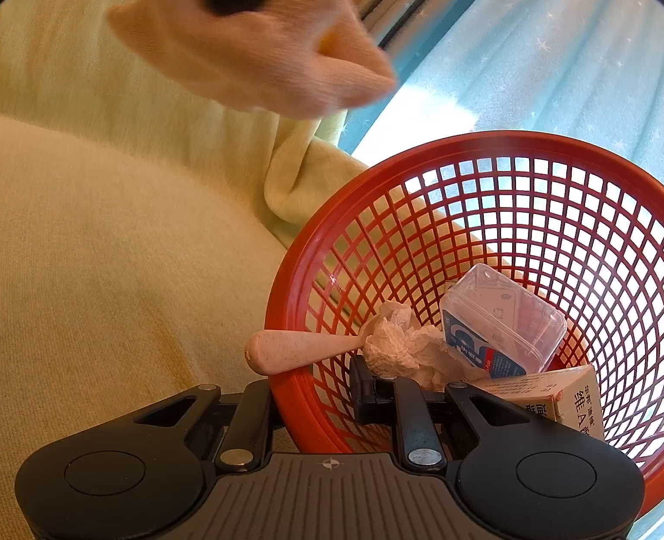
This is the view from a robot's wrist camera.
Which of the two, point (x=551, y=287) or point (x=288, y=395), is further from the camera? Point (x=551, y=287) is more distant.
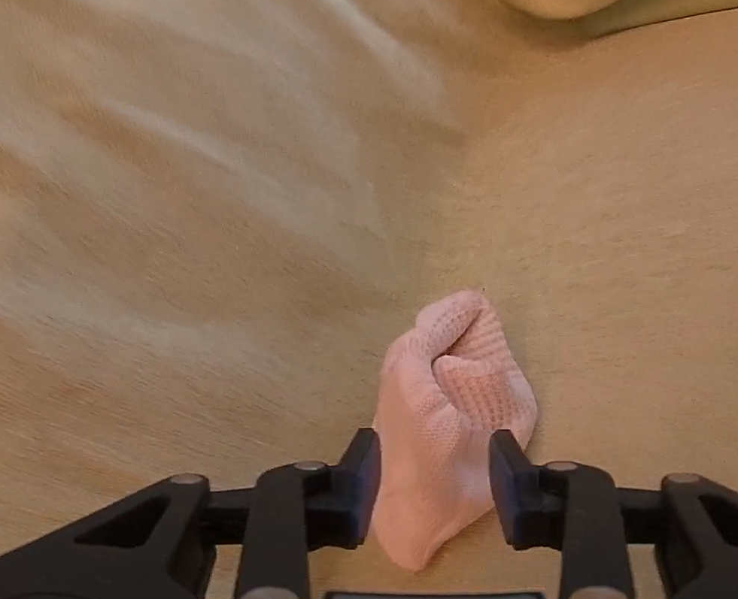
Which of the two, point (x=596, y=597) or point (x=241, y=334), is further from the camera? Point (x=241, y=334) is more distant.
